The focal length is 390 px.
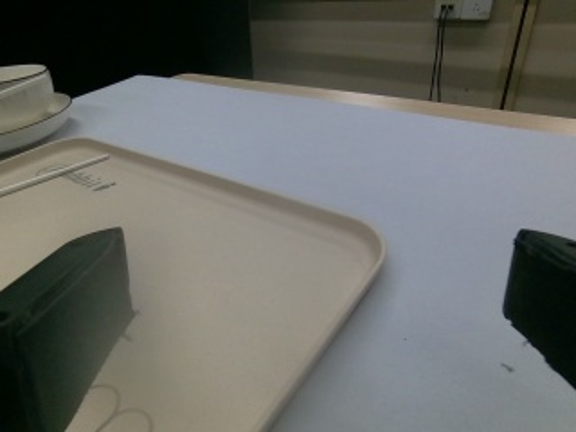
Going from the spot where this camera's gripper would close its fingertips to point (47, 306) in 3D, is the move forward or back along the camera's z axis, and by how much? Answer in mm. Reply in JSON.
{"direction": "back", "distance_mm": 53}

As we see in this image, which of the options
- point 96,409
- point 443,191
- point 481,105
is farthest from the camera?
point 481,105

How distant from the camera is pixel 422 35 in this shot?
1434 mm

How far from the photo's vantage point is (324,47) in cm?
167.7

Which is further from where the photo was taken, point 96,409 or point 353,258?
point 353,258

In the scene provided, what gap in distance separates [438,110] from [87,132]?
0.468 meters

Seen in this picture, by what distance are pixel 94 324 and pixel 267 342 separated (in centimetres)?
13.1

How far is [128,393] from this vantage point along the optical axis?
0.575 ft

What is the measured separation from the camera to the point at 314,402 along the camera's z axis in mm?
170

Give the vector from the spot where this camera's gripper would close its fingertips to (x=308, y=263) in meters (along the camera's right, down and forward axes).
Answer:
(0.006, 0.023, 0.126)

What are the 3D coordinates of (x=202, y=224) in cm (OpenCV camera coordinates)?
(-6.1, 0.6, 28.0)

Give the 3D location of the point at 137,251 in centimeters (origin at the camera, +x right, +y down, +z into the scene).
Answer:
(-10.1, 2.3, 26.0)

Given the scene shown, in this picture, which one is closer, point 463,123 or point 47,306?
point 47,306

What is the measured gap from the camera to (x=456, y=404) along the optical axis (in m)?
0.164

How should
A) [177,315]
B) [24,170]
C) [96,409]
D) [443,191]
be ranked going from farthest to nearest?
[24,170] → [443,191] → [177,315] → [96,409]

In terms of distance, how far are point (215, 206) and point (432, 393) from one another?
19.4 centimetres

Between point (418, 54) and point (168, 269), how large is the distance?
1.500 meters

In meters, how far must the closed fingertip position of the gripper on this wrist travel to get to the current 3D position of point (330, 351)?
0.099

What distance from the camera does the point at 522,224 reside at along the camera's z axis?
0.264m

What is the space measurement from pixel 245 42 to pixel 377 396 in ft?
5.555

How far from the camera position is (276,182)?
0.329 meters

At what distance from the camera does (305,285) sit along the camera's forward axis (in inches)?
8.85

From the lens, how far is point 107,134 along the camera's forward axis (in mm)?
450

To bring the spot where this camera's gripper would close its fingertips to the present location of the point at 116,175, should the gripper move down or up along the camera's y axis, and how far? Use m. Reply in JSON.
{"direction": "up", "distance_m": 0.044}

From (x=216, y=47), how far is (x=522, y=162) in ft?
4.579

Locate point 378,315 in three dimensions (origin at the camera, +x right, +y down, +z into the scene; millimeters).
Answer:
(48, 53, 207)

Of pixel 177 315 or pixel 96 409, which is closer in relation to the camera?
pixel 96 409
